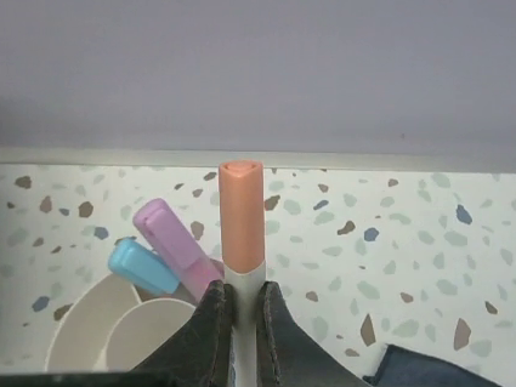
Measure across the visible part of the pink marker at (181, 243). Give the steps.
Real span: about 2.3 cm
Edge pixels: (163, 259), (192, 235)
Span in pixels = sqrt((192 - 163)^2 + (259 - 235)^2) = 38 px
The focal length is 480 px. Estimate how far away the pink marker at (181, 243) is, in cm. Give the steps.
Distance from the camera = focal length * real span / span in pixels = 480 * 2.3 / 38 = 29.1 cm
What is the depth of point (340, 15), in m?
0.370
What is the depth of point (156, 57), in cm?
41.1
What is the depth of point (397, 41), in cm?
38.7
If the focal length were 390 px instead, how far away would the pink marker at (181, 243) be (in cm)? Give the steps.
Distance from the camera = focal length * real span / span in pixels = 390 * 2.3 / 38 = 23.6 cm
